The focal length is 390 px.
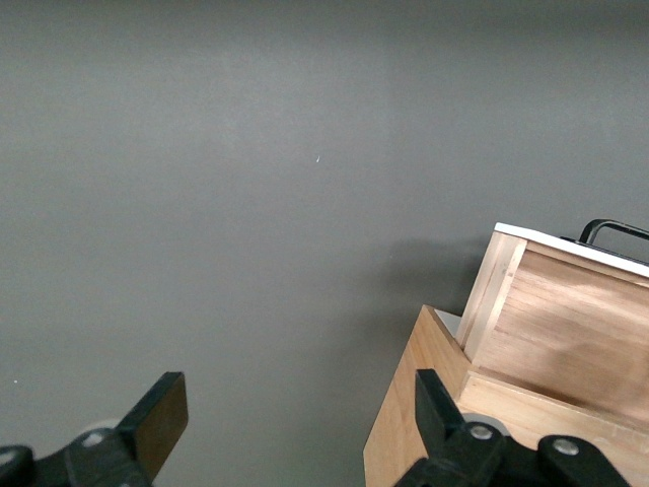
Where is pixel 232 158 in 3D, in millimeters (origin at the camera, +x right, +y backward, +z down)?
(-130, -539, -122)

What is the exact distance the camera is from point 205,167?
1.779 ft

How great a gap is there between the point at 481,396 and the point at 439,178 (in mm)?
289

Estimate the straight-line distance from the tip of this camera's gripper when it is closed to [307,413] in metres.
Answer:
0.479

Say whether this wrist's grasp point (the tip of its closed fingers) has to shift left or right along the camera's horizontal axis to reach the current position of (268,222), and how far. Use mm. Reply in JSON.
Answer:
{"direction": "left", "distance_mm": 73}

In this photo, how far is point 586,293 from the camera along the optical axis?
0.433 metres

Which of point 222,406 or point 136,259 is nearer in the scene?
point 136,259

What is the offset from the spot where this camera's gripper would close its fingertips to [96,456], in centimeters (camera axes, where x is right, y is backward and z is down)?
(-4.8, 6.7, -1.0)

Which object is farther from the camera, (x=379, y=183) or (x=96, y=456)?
(x=379, y=183)

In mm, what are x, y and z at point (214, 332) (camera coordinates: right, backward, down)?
(-168, -584, 126)

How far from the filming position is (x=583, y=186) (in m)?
0.529

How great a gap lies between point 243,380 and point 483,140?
0.488 meters

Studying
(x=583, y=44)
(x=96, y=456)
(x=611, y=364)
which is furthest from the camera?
(x=583, y=44)

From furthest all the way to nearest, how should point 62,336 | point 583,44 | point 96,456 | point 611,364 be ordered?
point 62,336 > point 583,44 > point 611,364 > point 96,456

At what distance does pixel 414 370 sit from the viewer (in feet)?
1.660

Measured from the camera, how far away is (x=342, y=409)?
1.965 feet

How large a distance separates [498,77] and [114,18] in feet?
1.675

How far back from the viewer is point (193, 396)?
0.604m

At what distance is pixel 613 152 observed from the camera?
520mm

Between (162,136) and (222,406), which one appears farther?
(222,406)

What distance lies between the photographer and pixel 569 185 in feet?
1.738

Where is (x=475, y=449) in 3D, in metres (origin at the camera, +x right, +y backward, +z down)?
(0.037, -0.099, 0.051)

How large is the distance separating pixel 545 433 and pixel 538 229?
28.3 cm

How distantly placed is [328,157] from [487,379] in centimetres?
33.3

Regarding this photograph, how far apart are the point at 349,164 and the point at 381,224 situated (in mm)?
94

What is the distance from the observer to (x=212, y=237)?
55.9cm

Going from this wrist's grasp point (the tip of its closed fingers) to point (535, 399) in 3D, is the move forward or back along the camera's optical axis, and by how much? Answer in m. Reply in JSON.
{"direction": "forward", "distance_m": 0.199}
